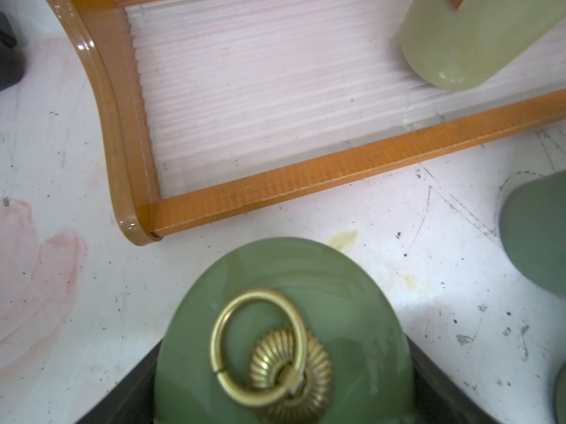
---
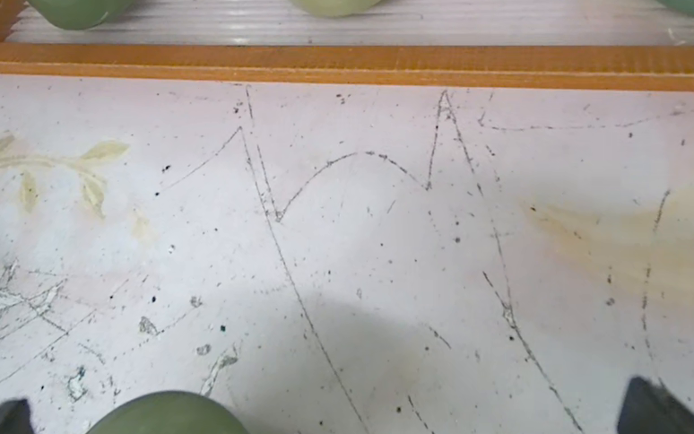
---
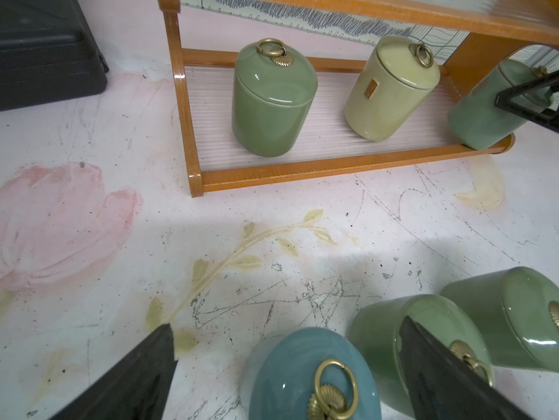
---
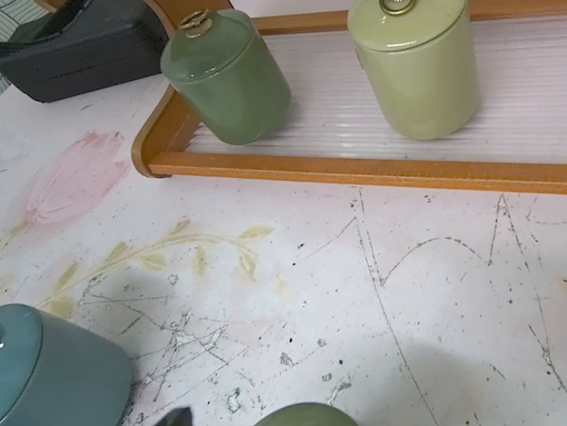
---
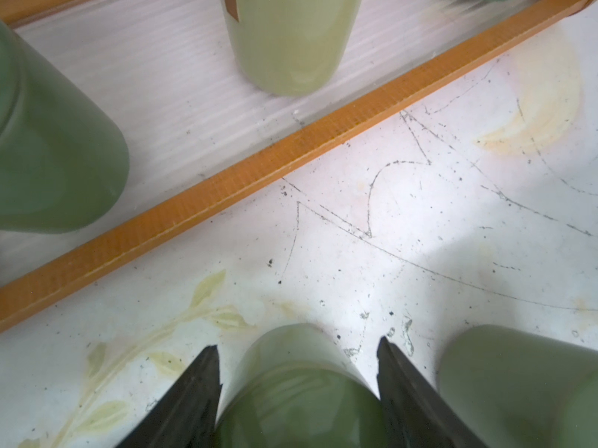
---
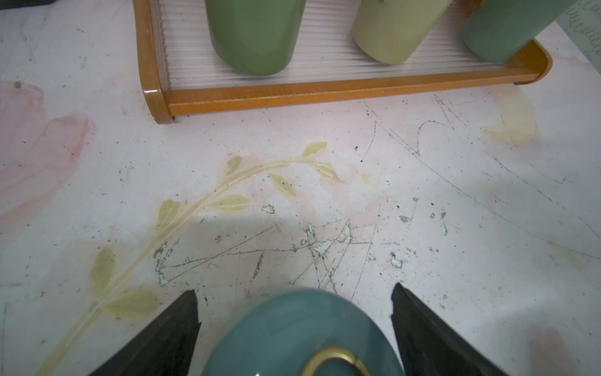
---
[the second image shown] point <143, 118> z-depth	33.4 centimeters
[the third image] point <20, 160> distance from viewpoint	21.9 centimeters
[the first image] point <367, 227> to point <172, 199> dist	13.2 centimeters
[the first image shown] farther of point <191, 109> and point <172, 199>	point <191, 109>
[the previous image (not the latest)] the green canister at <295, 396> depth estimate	8.5 centimeters
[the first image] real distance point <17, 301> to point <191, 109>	16.4 centimeters
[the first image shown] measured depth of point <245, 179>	15.0 centimeters
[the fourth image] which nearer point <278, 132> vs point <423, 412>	point <423, 412>
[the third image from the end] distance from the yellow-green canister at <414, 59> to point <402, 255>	12.1 centimeters
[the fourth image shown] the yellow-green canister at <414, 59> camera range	25.5 centimeters
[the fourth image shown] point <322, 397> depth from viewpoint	27.9 centimeters
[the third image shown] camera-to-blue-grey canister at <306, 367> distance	12.5 centimeters
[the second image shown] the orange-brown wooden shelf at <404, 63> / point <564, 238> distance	9.9 centimeters
